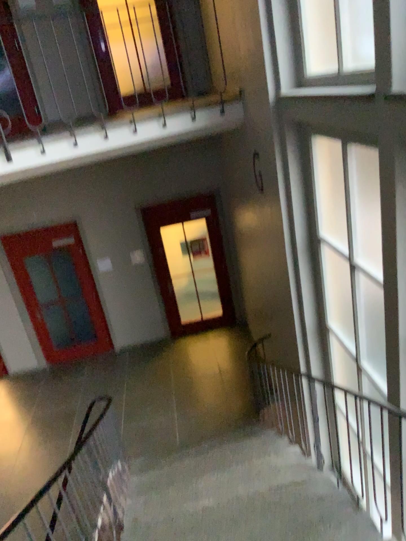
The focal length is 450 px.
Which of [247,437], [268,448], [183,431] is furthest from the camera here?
[183,431]

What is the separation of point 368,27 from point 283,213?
1.73 metres

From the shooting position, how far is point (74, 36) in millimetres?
3770

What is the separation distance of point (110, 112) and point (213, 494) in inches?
132

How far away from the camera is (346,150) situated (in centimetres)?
282

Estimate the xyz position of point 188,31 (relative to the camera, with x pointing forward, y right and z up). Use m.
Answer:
(4.03, -0.12, 2.08)

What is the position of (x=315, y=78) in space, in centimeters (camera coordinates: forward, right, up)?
(306, 77, 127)

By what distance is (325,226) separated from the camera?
12.1ft

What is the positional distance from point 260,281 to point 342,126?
8.86ft

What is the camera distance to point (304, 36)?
3275 mm

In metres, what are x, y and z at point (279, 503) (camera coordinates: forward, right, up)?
(3.12, 0.53, -1.65)

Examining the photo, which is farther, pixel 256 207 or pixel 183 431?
pixel 183 431

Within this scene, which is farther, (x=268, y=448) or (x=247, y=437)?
(x=247, y=437)

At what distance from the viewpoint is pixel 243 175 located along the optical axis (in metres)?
4.86

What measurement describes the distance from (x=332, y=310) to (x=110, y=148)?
2517 millimetres

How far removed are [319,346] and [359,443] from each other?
1184mm

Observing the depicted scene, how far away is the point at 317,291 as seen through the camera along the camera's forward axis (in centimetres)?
395

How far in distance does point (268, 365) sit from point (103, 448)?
185 centimetres

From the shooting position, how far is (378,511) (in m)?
2.57

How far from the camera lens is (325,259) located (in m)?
3.94

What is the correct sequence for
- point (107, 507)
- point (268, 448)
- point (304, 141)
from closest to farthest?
1. point (107, 507)
2. point (304, 141)
3. point (268, 448)

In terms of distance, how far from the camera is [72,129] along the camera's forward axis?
13.1ft
